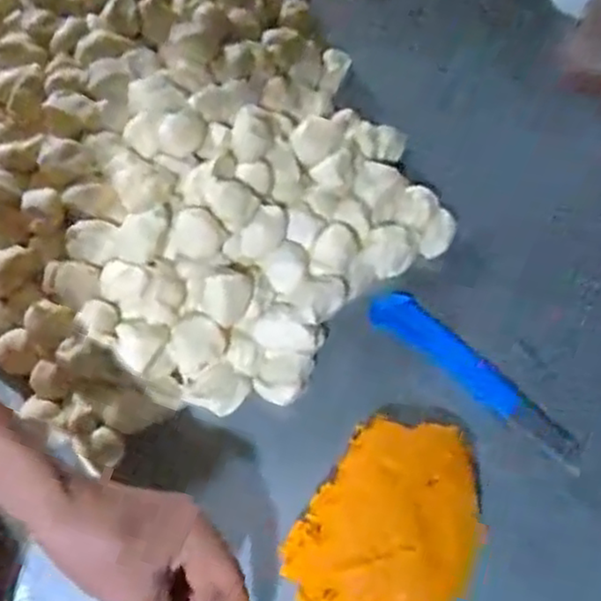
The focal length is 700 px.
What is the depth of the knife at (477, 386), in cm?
55.7
